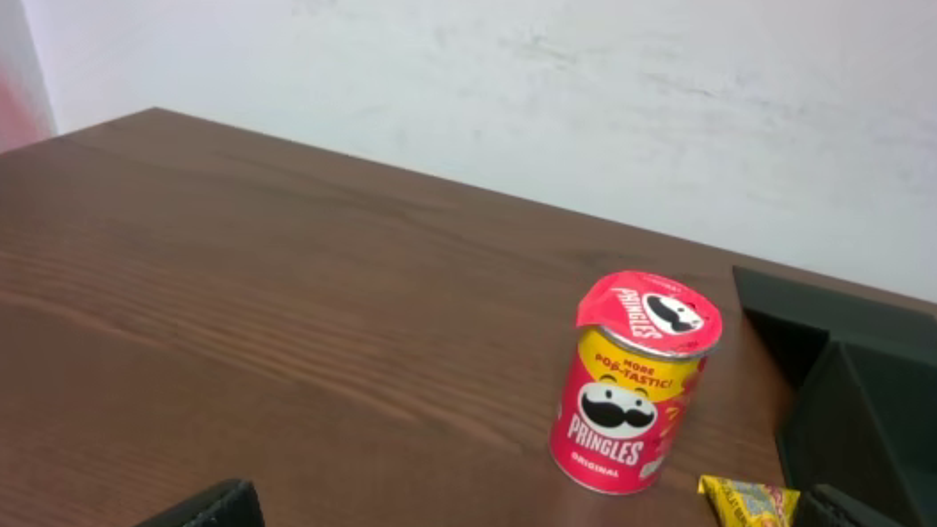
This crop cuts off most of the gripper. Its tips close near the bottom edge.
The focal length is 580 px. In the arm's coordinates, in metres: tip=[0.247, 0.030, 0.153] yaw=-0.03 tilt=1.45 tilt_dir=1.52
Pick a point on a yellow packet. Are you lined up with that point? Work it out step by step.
Yellow packet: pixel (754, 506)
Where the gripper would land if lowered vertically: below the picture
Error right in the picture ≈ 0.140 m
Error up in the picture ≈ 0.125 m
Picture right, in the arm's axes = (cos(yaw), sin(yaw)) = (cos(-0.03), sin(-0.03)) = (1.000, -0.030)
Picture up, in the arm's axes = (-sin(yaw), cos(yaw)) = (0.030, 1.000)
Move = error right × picture right + error up × picture up = 0.140 × (1.000, -0.030) + 0.125 × (0.030, 1.000) = (0.144, 0.121) m
Target = tip + move = (0.247, 0.030) + (0.144, 0.121) = (0.391, 0.151) m
Distance to move = √(0.144² + 0.121²) = 0.188 m
Lined up (within 0.02 m)? 0.188 ≥ 0.02, so no
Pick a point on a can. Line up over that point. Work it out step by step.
Can: pixel (648, 324)
Where the gripper would land if lowered vertically: below the picture
Error right in the picture ≈ 0.071 m
Error up in the picture ≈ 0.165 m
Picture right, in the arm's axes = (cos(yaw), sin(yaw)) = (cos(-0.03), sin(-0.03)) = (1.000, -0.030)
Picture up, in the arm's axes = (-sin(yaw), cos(yaw)) = (0.030, 1.000)
Move = error right × picture right + error up × picture up = 0.071 × (1.000, -0.030) + 0.165 × (0.030, 1.000) = (0.076, 0.163) m
Target = tip + move = (0.247, 0.030) + (0.076, 0.163) = (0.323, 0.193) m
Distance to move = √(0.076² + 0.163²) = 0.180 m
Lined up already (within 0.02 m)? 0.180 ≥ 0.02, so no
